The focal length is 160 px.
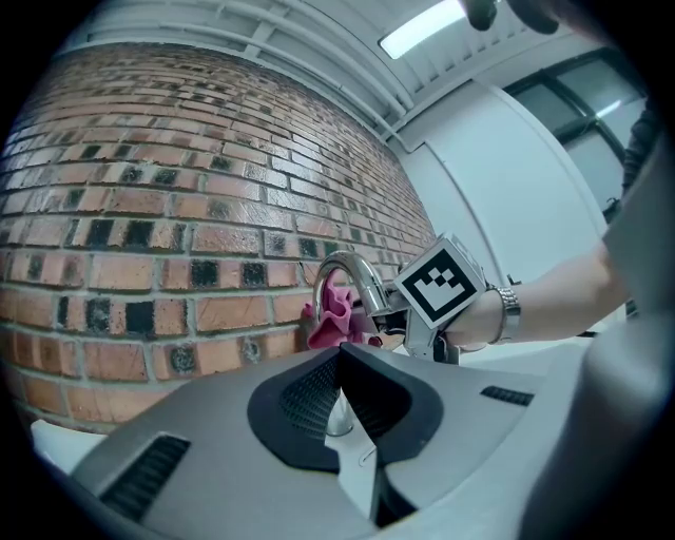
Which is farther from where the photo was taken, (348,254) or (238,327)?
(238,327)

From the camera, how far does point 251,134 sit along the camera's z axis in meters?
0.328

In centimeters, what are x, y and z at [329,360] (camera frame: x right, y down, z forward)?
(-0.6, 5.5, 8.6)

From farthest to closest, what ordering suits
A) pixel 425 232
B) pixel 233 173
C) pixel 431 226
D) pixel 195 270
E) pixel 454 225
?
pixel 431 226
pixel 454 225
pixel 425 232
pixel 233 173
pixel 195 270

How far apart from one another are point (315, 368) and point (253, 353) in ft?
0.654

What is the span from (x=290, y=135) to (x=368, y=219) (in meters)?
0.408

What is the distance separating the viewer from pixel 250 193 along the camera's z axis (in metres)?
0.288

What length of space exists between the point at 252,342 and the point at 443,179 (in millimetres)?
1767

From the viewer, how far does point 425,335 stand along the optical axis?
14.8 cm

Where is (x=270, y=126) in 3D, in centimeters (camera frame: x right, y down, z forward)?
(-22.4, -46.0, 38.6)

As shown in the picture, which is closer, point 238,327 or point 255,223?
point 238,327

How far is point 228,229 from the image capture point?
9.51 inches

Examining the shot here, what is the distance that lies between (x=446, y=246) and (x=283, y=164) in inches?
17.29

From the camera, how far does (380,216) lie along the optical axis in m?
0.638

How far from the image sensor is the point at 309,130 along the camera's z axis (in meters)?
0.525

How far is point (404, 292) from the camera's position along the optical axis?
0.478ft

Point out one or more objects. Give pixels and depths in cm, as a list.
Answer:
- faucet (366,278): 13.4 cm
- cloth (339,309): 21.8 cm

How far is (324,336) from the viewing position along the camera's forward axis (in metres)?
0.211
